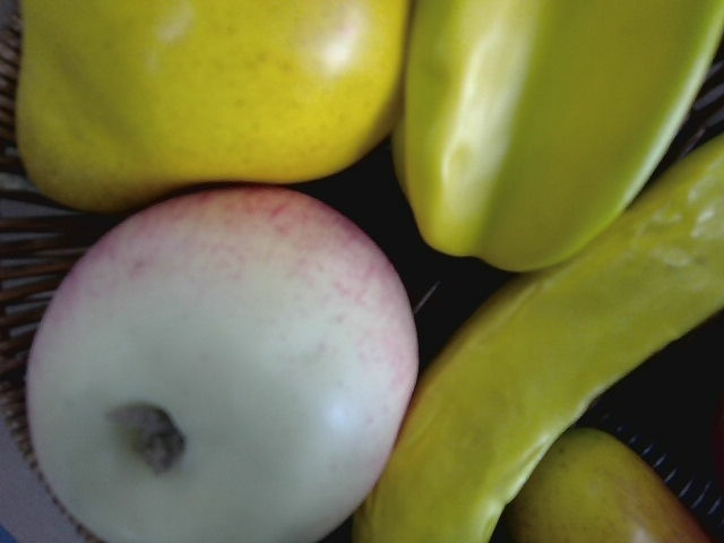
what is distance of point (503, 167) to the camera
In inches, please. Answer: Approximately 4 in
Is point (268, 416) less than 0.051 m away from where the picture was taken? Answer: No
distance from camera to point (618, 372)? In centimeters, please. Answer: Approximately 11 cm
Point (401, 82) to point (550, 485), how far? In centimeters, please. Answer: Approximately 10 cm
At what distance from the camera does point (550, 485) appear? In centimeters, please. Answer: Approximately 13 cm
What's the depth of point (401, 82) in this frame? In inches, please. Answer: Approximately 4 in
